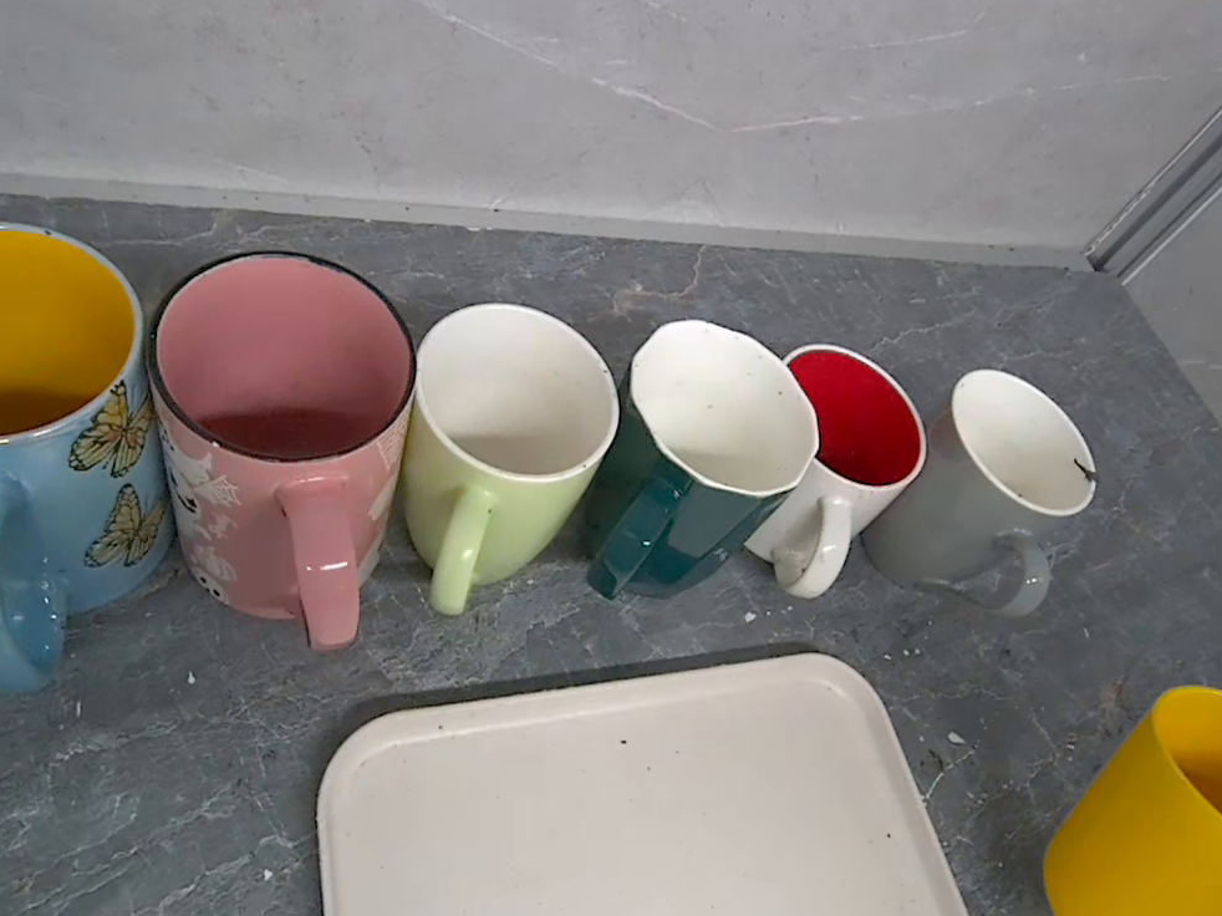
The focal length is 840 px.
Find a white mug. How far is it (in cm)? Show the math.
Location: (872, 433)
Edges: (815, 597), (866, 358)
Apparent size = sqrt((866 - 815)**2 + (597 - 358)**2) = 244 px
Physical size ~ 12.5 cm
Distance from the camera = focal length * physical size / apparent size = 840 * 12.5 / 244 = 43.0 cm
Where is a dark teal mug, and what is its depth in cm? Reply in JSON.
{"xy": [755, 443], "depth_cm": 37.2}
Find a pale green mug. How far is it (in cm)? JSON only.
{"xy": [515, 402], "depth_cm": 36.8}
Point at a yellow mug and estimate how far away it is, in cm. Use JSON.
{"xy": [1221, 858], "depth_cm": 28.5}
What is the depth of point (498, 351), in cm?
35.4
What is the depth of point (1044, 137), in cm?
64.4
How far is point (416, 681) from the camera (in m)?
0.364
